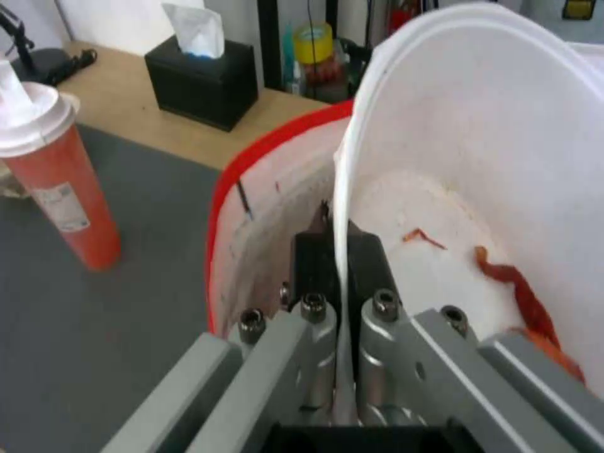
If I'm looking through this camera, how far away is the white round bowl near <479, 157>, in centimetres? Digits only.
20.4
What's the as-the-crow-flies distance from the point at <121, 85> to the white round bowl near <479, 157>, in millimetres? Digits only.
834
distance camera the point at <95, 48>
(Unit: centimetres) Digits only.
88.9
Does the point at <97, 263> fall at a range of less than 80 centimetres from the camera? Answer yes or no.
yes
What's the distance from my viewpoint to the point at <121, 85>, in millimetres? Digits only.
762
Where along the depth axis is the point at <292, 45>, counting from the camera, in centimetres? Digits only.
94.4
